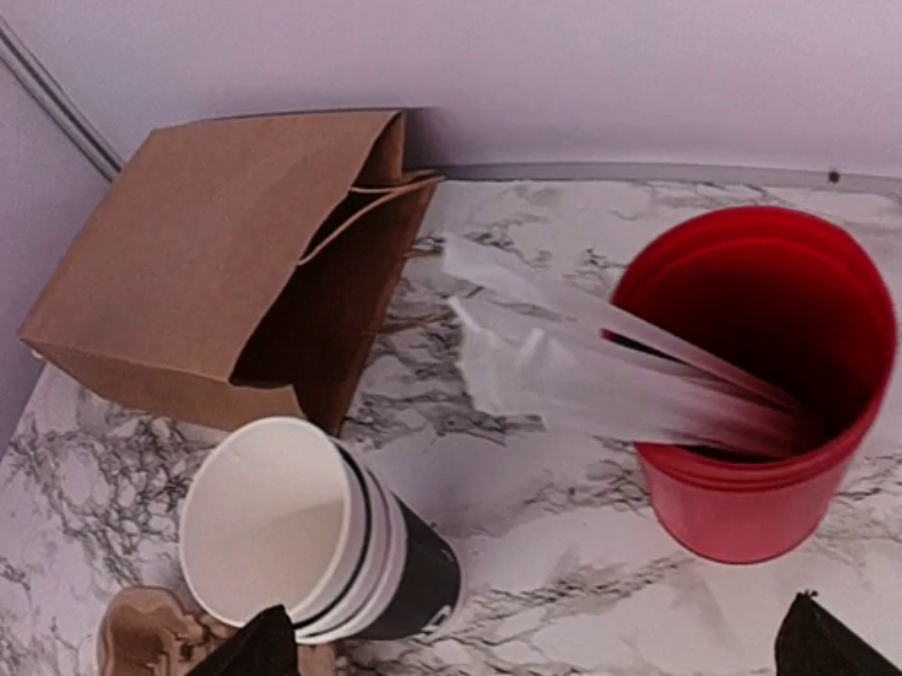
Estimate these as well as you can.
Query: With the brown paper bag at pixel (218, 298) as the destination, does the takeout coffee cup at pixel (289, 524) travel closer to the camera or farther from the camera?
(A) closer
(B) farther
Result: B
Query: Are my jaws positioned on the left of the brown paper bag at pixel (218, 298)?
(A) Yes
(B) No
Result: B
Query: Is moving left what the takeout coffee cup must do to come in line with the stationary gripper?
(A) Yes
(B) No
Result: B
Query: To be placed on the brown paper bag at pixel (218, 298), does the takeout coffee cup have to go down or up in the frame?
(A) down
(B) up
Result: B
